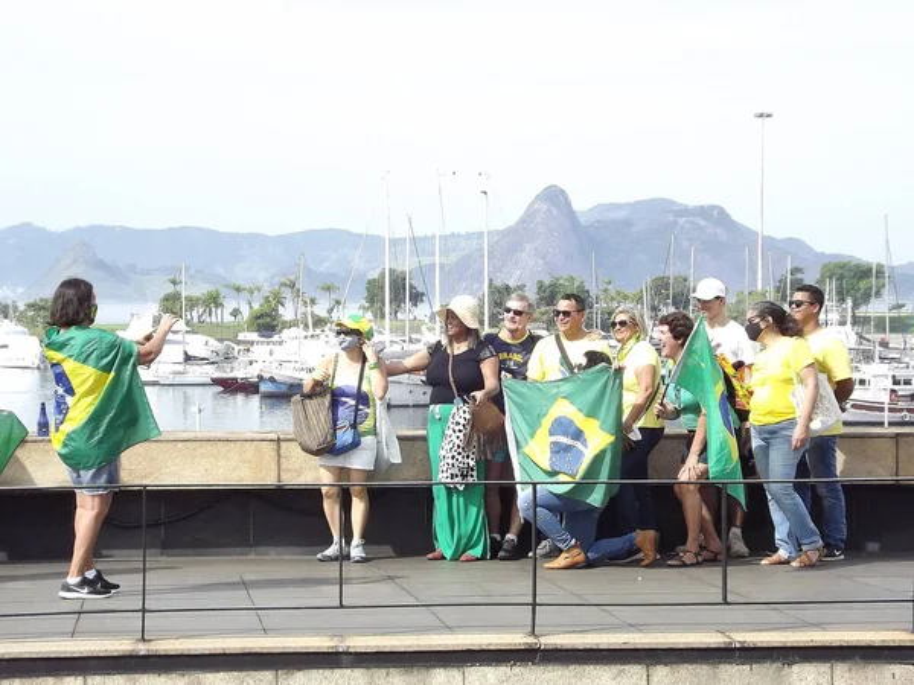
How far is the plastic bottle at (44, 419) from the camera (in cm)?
1489.1
